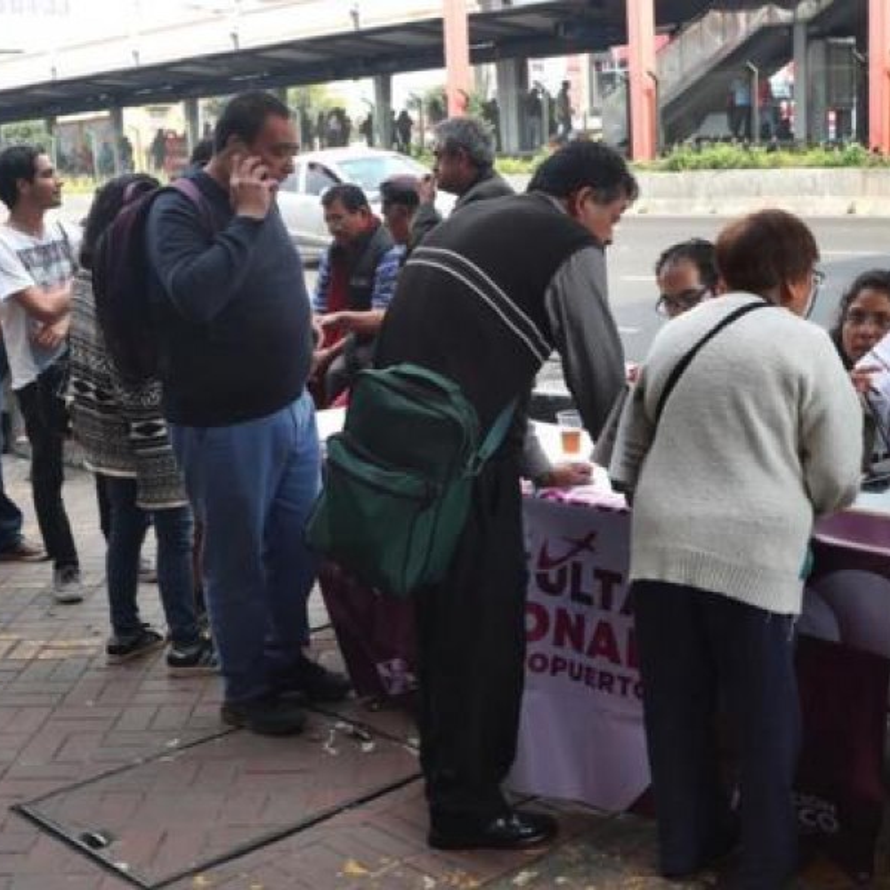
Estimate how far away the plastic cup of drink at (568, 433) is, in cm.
399.2
